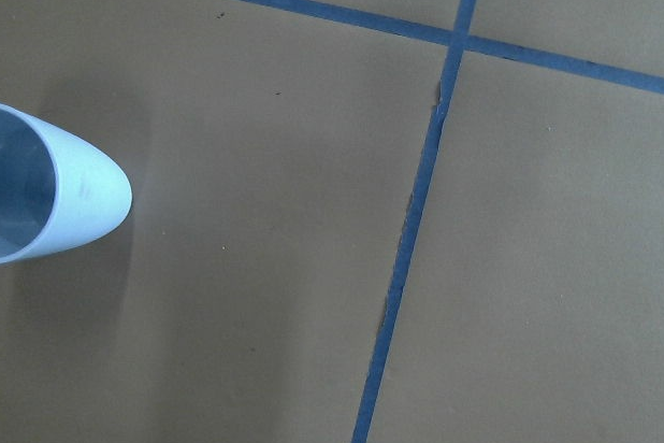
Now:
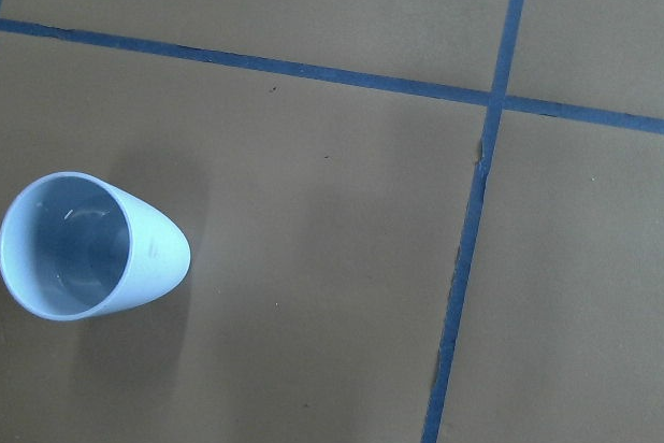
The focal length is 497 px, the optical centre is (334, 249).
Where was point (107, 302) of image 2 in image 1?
[36, 245]
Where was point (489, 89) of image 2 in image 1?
[451, 28]
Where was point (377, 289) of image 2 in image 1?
[327, 235]
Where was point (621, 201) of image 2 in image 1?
[575, 153]
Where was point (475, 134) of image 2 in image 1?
[434, 76]
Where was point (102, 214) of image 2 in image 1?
[33, 149]
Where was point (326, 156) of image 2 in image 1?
[277, 93]
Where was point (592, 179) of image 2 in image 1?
[548, 128]
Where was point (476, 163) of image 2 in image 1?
[433, 108]
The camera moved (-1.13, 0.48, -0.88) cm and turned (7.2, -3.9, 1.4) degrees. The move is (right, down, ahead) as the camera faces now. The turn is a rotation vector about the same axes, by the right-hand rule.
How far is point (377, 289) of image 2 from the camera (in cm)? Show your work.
Match in image 1: (327, 235)
Lens distortion: small
With the camera's turn undone = (327, 235) rotated by (-7.2, 3.9, -1.4) degrees = (361, 297)
Shift in x = 361 − 377 = -16 px
Pixels from centre = 361 − 334 = 27 px
Depth = (focal length × move right − pixels from centre × move ahead) ÷ shift = (497 × (-1.13) − 27 × (-0.88)) ÷ (-16) = (-561.61 − (-23.76)) ÷ (-16) = -537.85 ÷ (-16) = 33.6 cm
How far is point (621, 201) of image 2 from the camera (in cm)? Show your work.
Match in image 1: (575, 153)
Lens distortion: small
With the camera's turn undone = (575, 153) rotated by (-7.2, 3.9, -1.4) degrees = (612, 208)
Shift in x = 612 − 621 = -9 px, too small to triangulate
Depth ≈ 33.2 cm
